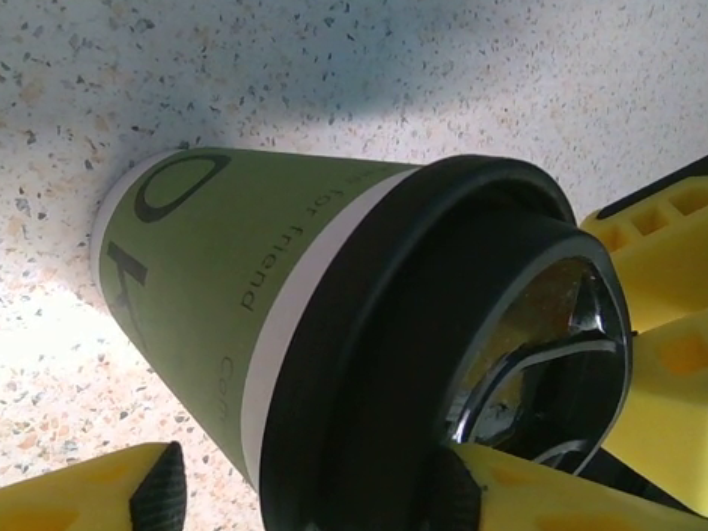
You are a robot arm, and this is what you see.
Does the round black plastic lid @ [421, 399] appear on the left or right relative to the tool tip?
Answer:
right
